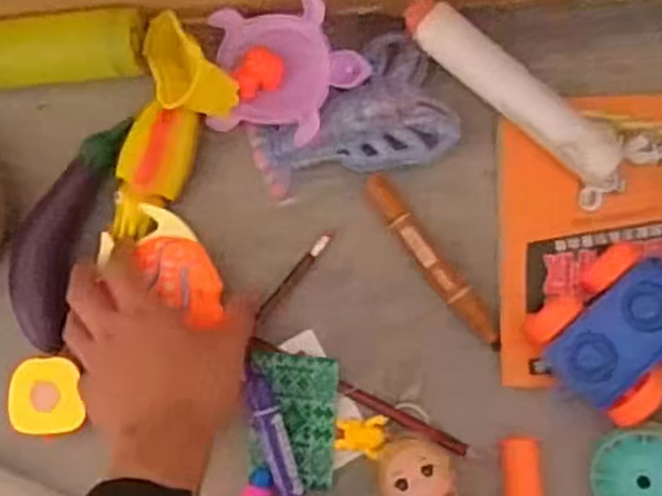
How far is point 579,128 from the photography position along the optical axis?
52.3 centimetres

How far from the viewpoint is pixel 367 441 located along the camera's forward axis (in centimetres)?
53.8

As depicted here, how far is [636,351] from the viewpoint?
20.67 inches

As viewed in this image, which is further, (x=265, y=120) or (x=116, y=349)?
(x=265, y=120)

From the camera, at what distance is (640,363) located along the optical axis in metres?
0.524

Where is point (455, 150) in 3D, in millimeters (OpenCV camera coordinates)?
(77, -61, 544)

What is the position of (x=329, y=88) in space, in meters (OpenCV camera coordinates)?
(-0.001, -0.100, 0.535)

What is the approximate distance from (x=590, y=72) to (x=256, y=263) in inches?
9.46

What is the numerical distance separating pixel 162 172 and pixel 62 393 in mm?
156

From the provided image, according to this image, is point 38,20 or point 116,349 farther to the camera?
point 38,20

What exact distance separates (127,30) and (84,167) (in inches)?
3.67

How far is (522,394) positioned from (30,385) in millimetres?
308

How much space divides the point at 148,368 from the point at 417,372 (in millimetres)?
179

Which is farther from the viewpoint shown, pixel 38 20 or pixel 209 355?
pixel 38 20

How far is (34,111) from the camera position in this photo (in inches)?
22.58

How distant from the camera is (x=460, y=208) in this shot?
0.545 m

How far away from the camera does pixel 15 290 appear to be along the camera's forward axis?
0.541m

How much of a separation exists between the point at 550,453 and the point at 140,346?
0.254 meters

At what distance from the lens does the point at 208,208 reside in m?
0.558

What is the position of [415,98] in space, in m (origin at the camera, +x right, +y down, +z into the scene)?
(0.053, -0.094, 0.542)

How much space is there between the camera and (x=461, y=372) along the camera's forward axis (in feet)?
1.756
